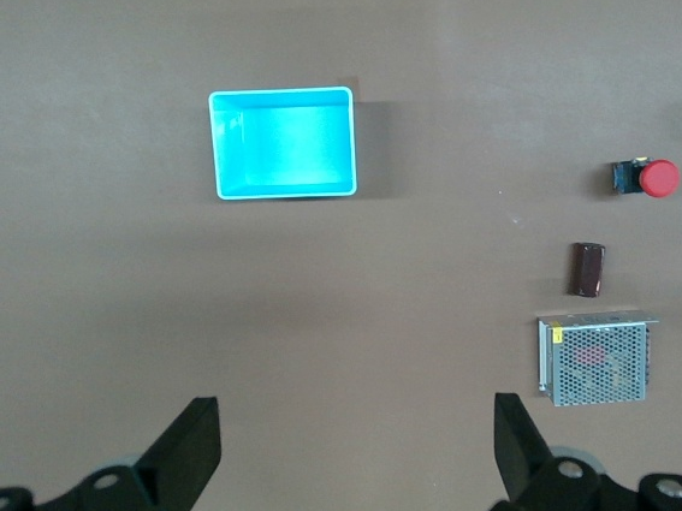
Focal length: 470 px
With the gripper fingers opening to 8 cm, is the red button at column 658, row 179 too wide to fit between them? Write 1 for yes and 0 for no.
0

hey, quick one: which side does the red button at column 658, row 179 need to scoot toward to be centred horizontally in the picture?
left

